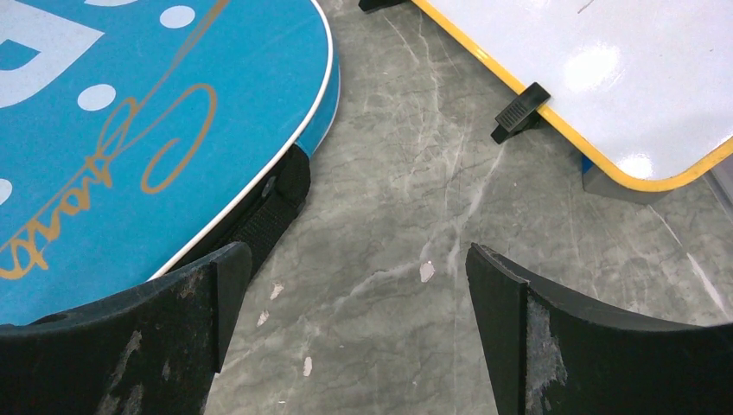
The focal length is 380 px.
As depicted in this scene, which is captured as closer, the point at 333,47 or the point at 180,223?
the point at 180,223

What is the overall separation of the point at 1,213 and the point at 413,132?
0.212 metres

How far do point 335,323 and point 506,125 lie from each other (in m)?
0.151

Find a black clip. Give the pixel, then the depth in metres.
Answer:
(518, 111), 0.224 metres

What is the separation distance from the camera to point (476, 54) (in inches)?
9.66

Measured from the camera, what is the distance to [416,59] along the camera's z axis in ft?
0.903

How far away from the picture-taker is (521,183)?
0.230 meters

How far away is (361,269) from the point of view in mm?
197

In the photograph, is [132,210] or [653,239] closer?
[132,210]

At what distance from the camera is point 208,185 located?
0.592 feet

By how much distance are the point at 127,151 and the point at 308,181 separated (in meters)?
0.090

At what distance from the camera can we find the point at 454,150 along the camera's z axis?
23.8 cm

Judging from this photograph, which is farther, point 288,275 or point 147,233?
point 288,275

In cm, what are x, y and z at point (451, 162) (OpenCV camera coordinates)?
(4.9, -2.7, 23.4)

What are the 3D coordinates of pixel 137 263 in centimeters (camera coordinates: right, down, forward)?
(-10.2, 2.5, 16.0)

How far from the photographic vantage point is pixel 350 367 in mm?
175

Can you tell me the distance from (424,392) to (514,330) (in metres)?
0.090

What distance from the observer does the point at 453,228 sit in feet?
0.698
